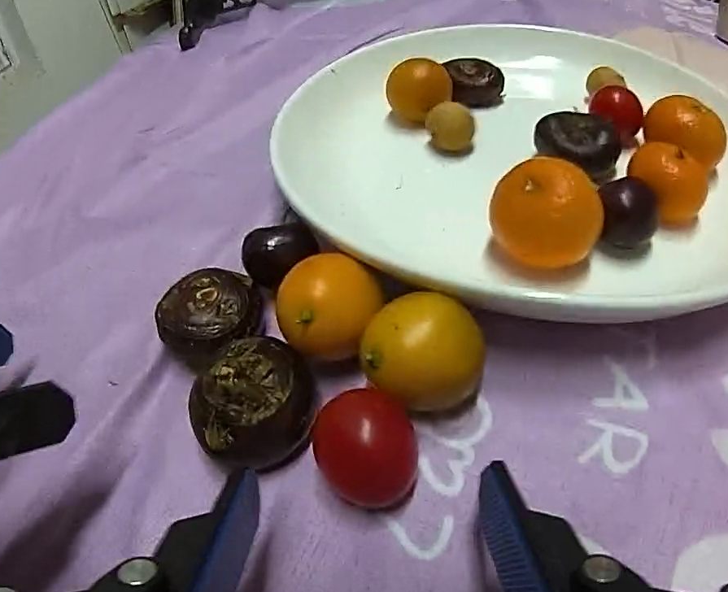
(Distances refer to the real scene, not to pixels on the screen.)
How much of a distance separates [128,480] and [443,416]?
0.11 metres

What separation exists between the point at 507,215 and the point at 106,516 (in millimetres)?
174

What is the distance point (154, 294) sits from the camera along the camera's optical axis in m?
0.21

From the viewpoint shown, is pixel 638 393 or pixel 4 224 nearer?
pixel 638 393

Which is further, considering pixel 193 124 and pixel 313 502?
pixel 193 124

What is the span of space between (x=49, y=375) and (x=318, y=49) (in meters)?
0.34

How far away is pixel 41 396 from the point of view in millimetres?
119

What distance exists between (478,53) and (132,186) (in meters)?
0.24

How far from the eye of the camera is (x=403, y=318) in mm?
142

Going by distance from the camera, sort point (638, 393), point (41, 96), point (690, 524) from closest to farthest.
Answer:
point (690, 524) → point (638, 393) → point (41, 96)

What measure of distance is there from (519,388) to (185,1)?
59.1 centimetres

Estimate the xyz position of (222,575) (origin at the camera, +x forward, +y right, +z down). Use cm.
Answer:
(8.3, -2.8, 5.3)

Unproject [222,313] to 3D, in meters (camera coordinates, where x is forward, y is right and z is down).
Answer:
(0.175, -0.051, 0.006)

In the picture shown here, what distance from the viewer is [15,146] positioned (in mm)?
421

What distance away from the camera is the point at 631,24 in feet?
1.32

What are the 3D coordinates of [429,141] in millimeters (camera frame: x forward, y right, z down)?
(256, 34, -83)

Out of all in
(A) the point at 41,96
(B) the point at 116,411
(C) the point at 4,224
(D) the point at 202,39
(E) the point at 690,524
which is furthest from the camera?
(A) the point at 41,96

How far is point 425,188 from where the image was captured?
0.23 metres

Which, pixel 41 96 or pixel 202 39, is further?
pixel 41 96

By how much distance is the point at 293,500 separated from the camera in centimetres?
14.3

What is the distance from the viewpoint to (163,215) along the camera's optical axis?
0.25m

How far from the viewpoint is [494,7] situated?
455mm

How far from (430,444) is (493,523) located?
0.05 m
